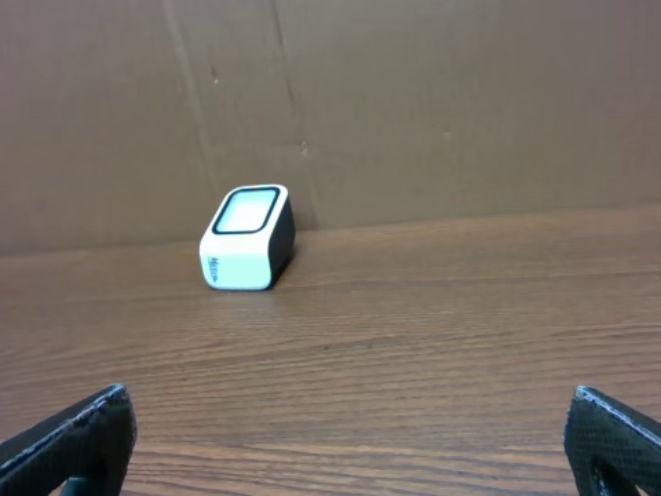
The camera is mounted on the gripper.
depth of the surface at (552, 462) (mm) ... 268
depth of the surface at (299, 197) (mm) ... 650
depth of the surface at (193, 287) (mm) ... 561
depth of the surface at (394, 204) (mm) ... 626
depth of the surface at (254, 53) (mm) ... 575
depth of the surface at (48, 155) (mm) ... 700
